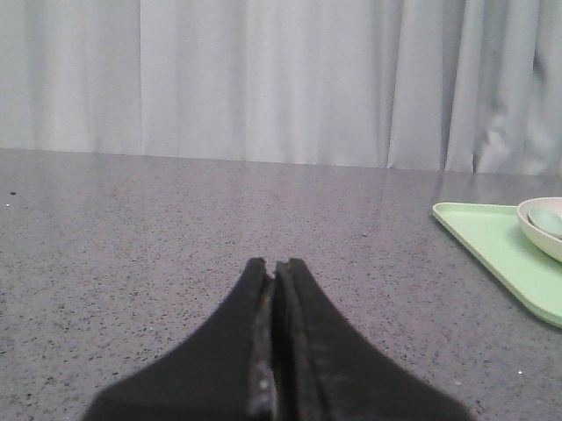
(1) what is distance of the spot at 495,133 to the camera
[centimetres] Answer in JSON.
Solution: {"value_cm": 78.1}
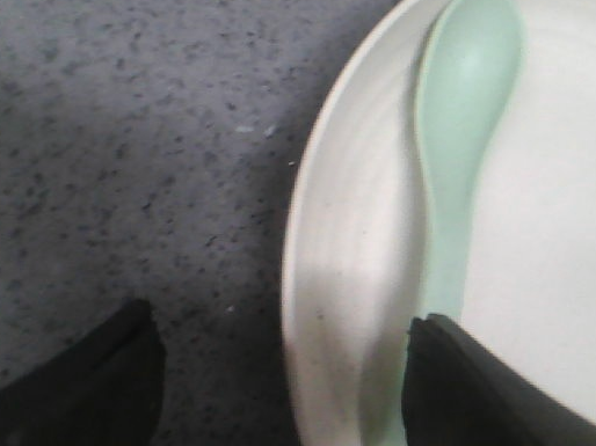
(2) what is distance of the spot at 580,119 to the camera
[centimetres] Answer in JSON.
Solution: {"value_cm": 22.2}
